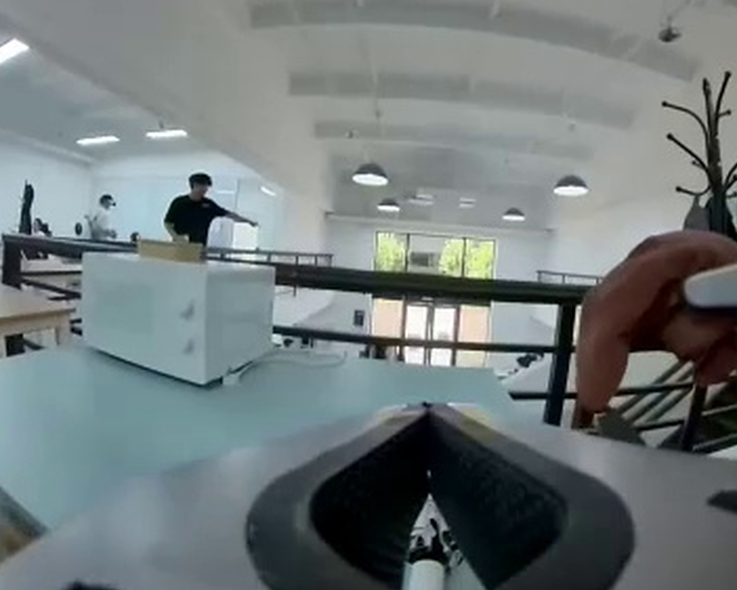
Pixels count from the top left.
> Could you check if the white box-shaped appliance seen at (177, 313) is closer to the camera than 2 m? Return a boolean.
true
> Which one is closer to the lens, the spot at (658, 343) or the spot at (150, 194), in this image? Tell me briefly.
The spot at (658, 343), it seems.
> Quick one: depth of the spot at (347, 368)? Tell me briefly.
Its depth is about 0.91 m.
> What's the range from the camera to the spot at (643, 208)? Tell me briefly.
I'd estimate 3.86 m.
